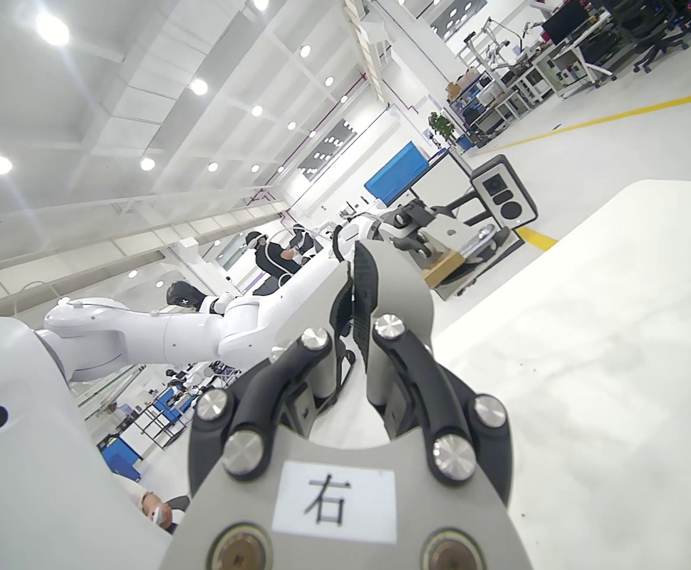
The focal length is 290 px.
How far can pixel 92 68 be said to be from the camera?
8.747 ft

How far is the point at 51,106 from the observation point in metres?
2.656

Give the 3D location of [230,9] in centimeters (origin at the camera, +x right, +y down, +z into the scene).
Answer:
(-142.7, -344.1, 302.9)

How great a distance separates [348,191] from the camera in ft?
21.480

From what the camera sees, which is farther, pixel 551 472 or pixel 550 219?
pixel 550 219

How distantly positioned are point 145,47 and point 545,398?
450.0 centimetres

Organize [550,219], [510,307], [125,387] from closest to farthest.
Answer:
[510,307]
[550,219]
[125,387]

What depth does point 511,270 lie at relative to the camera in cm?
207.2

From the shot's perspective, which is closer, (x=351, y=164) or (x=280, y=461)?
(x=280, y=461)

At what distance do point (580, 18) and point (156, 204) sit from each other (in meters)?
7.511

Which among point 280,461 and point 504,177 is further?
point 504,177

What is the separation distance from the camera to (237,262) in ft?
21.262

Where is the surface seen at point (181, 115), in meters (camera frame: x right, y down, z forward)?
(-2.462, -2.560, 3.891)

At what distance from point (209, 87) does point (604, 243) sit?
5.026 metres

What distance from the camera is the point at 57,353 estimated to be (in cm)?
40.6

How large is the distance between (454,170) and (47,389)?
7.801ft

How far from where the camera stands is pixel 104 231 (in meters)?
4.583

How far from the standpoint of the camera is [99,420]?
4.473 m

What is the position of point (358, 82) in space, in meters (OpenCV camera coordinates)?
(0.359, -4.983, 6.497)

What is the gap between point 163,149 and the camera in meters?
4.181

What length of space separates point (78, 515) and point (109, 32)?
426.9 cm

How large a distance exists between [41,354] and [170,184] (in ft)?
18.943

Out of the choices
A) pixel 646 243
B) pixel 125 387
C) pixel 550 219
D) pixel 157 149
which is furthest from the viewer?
pixel 125 387
